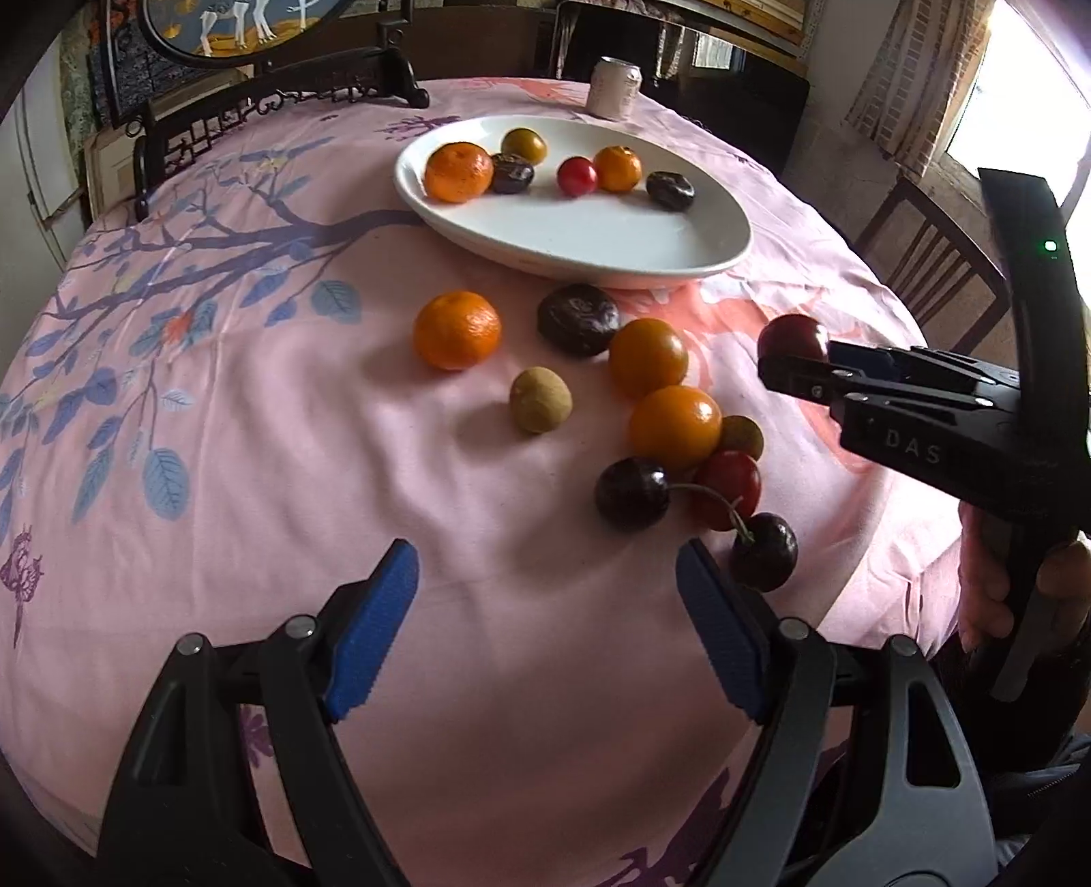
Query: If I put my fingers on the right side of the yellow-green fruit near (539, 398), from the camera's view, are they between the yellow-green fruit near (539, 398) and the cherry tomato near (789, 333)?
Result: Yes.
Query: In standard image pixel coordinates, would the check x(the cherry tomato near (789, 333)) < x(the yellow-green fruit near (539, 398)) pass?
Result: No.
